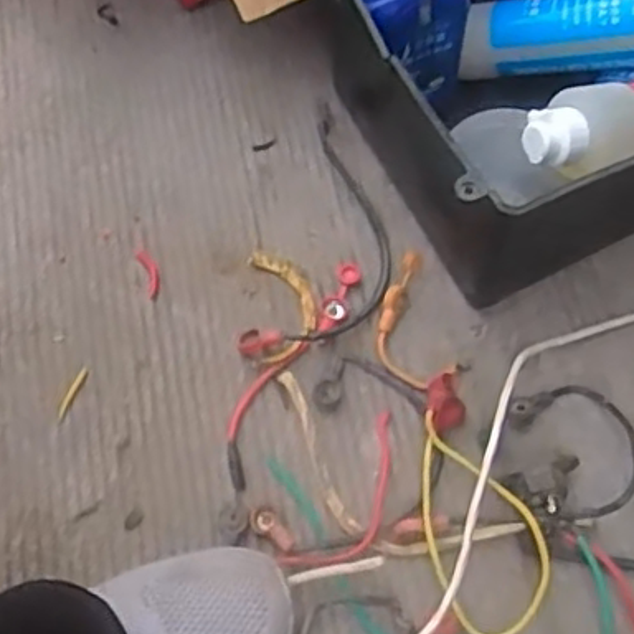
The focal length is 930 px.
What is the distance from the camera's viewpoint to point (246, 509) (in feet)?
1.763

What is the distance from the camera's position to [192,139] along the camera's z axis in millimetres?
638

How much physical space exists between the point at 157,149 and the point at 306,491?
257mm

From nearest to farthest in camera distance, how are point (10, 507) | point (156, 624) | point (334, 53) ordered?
1. point (156, 624)
2. point (10, 507)
3. point (334, 53)

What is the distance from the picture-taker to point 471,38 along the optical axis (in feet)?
1.982

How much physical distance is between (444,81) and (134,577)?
1.140 feet

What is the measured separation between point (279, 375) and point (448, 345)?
0.346ft

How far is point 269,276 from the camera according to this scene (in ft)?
1.938

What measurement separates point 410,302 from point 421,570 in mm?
157

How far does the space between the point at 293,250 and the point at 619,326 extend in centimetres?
20.8

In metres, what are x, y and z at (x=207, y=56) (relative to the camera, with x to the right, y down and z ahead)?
(-0.080, -0.189, 0.665)

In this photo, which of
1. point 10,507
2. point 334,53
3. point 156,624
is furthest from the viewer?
point 334,53

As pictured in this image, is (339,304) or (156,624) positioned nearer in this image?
(156,624)

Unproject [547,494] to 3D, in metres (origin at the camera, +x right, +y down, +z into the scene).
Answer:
(0.124, 0.094, 0.508)

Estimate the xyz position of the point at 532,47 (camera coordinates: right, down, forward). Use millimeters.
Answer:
(137, -172, 581)

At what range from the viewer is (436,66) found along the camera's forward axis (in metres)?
0.572

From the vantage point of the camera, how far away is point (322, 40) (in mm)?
622

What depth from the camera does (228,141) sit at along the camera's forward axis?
63.5cm

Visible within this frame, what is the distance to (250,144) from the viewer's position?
631 mm

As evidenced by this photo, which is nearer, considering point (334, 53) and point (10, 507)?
point (10, 507)

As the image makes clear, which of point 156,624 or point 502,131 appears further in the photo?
point 502,131

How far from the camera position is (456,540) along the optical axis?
1.714 ft

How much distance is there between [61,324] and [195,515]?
0.483ft
